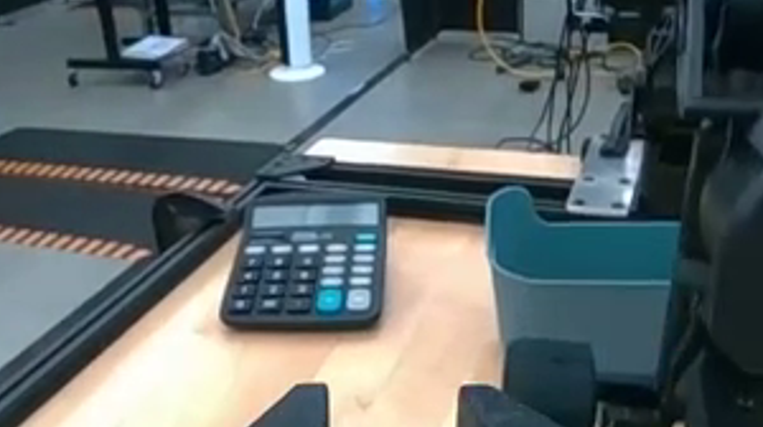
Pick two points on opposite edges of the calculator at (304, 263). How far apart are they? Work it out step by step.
True size ≈ 11.7 cm
Opposite edges: (235, 263), (385, 263)
Apparent size = 385 − 235 = 150 px
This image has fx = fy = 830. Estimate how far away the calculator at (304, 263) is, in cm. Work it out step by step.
Depth = focal length × true size / apparent size = 830 × 11.7 / 150 = 64.7 cm
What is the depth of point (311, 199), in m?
0.71
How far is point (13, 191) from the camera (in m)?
3.36
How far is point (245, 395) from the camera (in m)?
0.54
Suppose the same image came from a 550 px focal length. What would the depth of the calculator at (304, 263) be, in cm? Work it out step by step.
Depth = focal length × true size / apparent size = 550 × 11.7 / 150 = 42.9 cm
